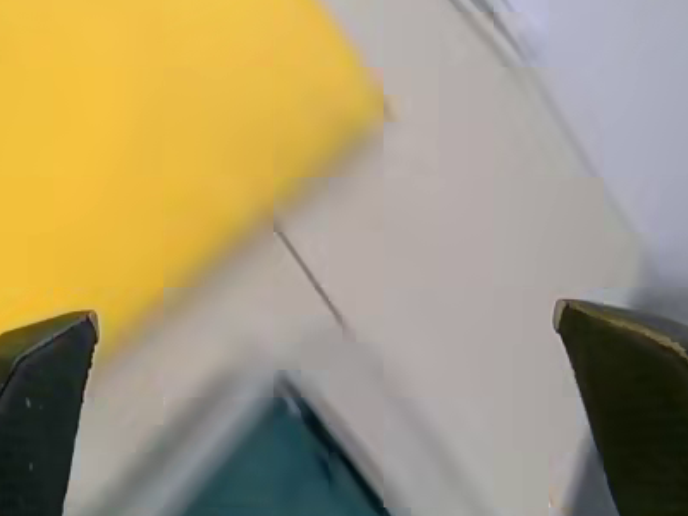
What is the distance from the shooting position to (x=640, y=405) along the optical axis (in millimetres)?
86

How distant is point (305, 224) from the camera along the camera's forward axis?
1.095 ft

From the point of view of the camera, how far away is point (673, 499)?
7.9 centimetres

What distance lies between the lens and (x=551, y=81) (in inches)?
24.45

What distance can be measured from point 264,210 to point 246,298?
0.048 meters

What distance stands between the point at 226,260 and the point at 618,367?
0.218 metres

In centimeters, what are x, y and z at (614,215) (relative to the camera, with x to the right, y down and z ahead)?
(24.2, -3.8, 63.3)

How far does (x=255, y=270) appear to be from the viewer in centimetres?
30.0

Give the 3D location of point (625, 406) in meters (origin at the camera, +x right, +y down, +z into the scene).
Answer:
(0.036, 0.019, 0.090)

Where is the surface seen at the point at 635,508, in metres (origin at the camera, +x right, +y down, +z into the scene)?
(0.036, 0.031, 0.087)

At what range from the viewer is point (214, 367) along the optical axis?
0.264 meters

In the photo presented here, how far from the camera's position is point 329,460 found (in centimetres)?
28.2

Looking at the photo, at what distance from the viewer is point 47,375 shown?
0.263 feet

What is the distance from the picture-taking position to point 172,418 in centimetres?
24.2
